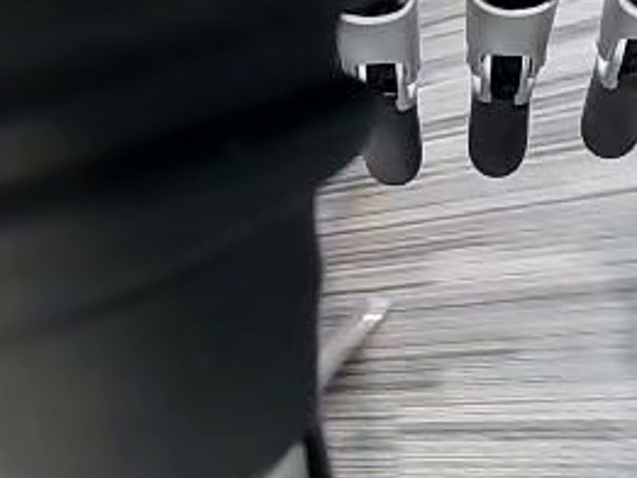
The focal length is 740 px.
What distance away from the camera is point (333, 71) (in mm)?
62

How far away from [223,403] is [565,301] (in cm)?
58.3

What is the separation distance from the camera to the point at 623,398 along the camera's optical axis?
0.57 metres

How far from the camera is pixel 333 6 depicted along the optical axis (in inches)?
2.24

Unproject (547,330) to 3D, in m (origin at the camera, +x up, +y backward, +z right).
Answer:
(-0.080, -0.613, 0.195)

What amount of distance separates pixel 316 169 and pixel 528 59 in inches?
3.92

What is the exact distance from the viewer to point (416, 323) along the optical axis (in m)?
0.70

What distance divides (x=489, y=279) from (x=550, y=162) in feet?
0.39

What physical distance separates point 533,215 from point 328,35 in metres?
0.60

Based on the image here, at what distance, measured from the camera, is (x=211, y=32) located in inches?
1.97

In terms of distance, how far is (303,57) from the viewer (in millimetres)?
56

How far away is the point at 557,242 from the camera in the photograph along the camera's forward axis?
61.4cm

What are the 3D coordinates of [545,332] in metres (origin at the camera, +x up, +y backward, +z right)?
(-0.082, -0.614, 0.194)

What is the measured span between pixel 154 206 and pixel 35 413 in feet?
0.06

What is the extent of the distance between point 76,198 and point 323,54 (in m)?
0.02

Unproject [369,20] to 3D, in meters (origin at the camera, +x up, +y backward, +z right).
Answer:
(0.039, -0.129, 0.009)

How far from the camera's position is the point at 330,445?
2.452ft

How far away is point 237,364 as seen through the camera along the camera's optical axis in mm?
66
